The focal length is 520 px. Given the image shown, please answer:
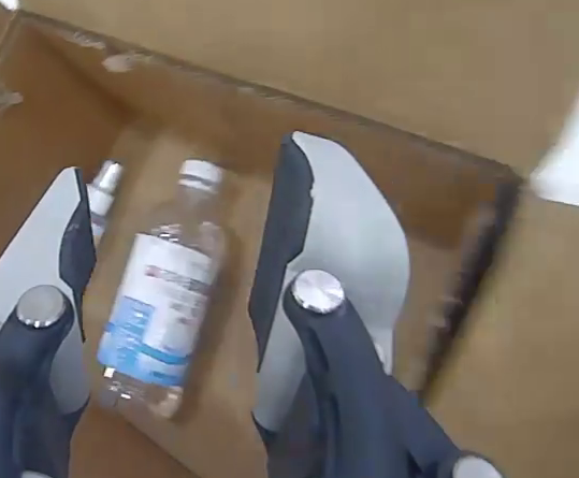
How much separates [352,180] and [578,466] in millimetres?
115

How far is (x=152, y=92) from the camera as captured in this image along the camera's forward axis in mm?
330

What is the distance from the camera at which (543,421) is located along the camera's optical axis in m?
0.176

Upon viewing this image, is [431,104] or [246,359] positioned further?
[246,359]

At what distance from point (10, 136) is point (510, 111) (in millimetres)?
305

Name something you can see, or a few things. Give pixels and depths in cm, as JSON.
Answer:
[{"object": "larger bottle", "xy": [160, 310], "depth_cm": 33.9}]

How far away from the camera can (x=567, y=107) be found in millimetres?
182

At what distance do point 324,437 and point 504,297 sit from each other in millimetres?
142

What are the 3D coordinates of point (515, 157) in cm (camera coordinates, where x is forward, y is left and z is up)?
(20.3, -8.0, 3.0)

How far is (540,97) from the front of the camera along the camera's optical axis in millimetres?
183

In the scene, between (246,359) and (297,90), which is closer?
(297,90)

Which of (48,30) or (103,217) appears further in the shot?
(103,217)

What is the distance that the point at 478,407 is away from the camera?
19.1 centimetres

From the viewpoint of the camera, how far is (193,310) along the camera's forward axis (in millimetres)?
352

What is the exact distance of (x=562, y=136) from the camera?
19.0 cm

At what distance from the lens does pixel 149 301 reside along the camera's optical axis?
1.112 ft

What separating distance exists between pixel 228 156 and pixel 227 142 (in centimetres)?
3.4

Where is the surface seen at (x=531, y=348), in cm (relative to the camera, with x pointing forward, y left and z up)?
(18.7, -7.7, -3.6)
